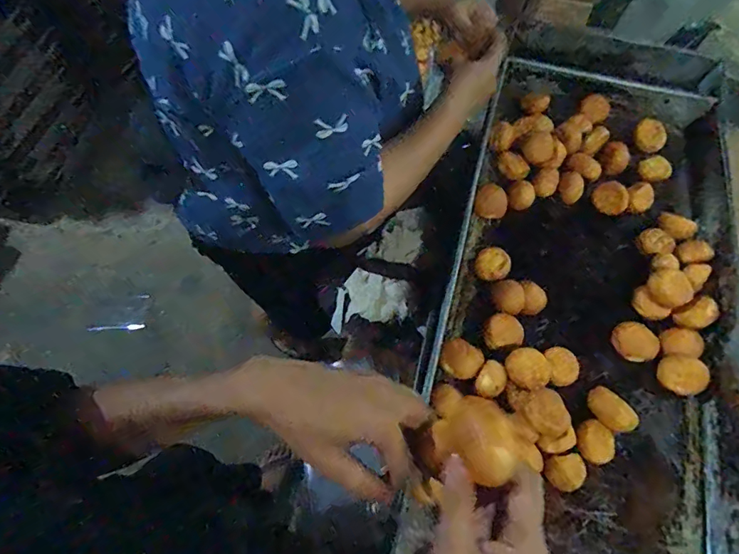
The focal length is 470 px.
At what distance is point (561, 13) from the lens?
6.135 ft

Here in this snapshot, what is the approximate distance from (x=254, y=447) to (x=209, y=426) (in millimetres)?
37

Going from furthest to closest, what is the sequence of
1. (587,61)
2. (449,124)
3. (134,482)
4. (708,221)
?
(587,61), (708,221), (449,124), (134,482)

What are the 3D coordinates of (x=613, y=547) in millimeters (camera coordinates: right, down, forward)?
(274, 305, 528)

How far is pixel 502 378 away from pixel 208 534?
1.237 ft

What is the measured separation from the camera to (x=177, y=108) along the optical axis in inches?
19.97

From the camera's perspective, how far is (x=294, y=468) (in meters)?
0.349

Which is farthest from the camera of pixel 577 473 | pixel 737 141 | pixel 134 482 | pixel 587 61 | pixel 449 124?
pixel 737 141

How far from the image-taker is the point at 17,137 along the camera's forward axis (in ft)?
1.967

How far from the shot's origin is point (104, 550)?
312mm

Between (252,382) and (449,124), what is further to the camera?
(449,124)

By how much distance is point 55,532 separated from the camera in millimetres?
304

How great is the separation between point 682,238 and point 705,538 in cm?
39.1

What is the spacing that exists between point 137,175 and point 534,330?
0.630 m

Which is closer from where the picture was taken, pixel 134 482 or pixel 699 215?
pixel 134 482

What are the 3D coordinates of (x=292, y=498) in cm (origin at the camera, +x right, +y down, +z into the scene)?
(-5.6, 16.3, 34.5)

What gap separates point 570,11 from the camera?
6.103 feet

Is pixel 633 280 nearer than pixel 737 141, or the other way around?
pixel 633 280

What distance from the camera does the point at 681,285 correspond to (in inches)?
24.57

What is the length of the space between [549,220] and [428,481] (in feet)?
1.714

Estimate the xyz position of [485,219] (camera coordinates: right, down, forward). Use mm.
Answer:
(176, -87, 713)

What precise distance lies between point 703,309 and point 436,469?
481 mm

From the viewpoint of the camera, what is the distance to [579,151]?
75.1 centimetres
